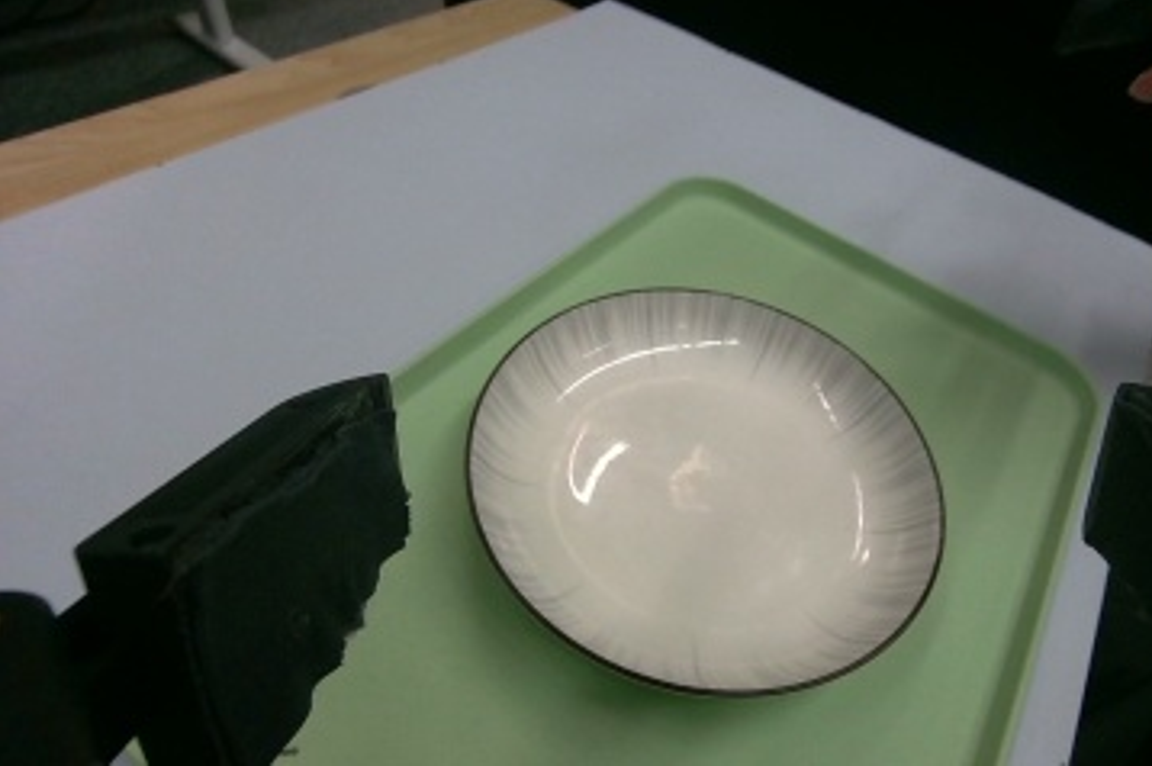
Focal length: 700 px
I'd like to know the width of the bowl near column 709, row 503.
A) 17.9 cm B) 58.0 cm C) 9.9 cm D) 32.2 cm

A)

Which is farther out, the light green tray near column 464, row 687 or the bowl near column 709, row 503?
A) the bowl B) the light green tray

A)

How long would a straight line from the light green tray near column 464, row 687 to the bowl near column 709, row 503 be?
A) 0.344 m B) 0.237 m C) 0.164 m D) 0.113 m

D)

